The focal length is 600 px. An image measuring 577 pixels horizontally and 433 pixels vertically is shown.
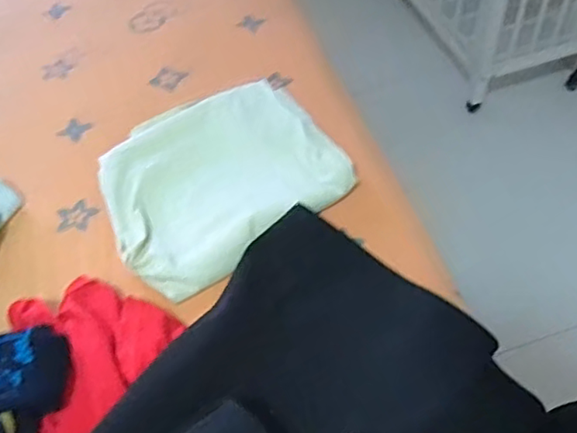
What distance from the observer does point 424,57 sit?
63.47 inches

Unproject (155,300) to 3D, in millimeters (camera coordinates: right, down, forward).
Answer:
(-145, 92, 656)

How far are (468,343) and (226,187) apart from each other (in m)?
0.316

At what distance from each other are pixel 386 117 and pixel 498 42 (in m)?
0.549

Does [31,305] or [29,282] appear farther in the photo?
[29,282]

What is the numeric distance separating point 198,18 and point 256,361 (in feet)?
2.051

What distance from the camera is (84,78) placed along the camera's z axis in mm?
880

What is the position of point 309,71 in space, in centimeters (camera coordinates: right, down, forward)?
(3.1, -21.3, 88.2)

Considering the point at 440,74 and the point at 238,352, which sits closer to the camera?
the point at 238,352

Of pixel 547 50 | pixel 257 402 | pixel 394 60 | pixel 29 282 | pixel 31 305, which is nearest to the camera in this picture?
pixel 257 402

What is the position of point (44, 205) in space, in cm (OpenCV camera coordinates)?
(-30.3, -1.4, 74.4)

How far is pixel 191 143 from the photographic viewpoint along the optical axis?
28.64 inches

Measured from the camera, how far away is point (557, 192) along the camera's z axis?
142.4 centimetres

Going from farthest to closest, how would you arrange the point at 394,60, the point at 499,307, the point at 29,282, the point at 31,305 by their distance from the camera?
the point at 394,60 > the point at 499,307 > the point at 29,282 > the point at 31,305

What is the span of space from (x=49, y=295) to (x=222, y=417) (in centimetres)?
28.2

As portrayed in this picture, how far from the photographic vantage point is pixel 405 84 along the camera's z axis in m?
1.732

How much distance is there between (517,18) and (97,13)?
858 millimetres

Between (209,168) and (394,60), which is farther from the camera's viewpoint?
(394,60)

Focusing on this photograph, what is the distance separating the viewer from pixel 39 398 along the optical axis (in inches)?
21.40

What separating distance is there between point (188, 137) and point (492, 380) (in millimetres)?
438

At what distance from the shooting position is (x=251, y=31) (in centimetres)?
94.6

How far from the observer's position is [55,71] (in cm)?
89.8

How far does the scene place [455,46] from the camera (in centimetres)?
146.0
